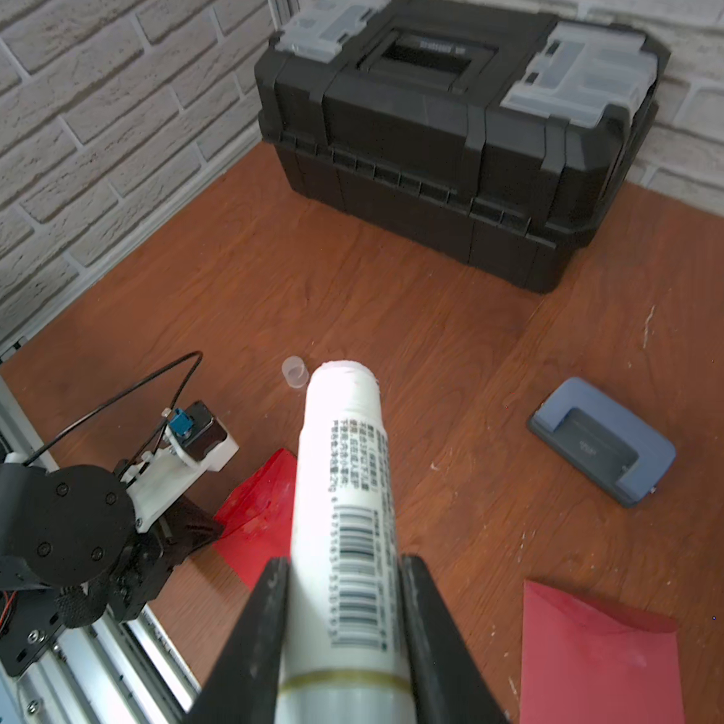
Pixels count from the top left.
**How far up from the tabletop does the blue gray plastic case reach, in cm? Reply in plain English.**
I'd say 5.0 centimeters.

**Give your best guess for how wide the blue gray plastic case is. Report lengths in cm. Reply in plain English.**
I'd estimate 6.5 centimeters.

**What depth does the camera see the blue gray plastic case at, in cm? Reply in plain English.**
37.2 centimeters or so.

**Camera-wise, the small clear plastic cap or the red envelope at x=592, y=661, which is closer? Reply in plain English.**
The red envelope is closer to the camera.

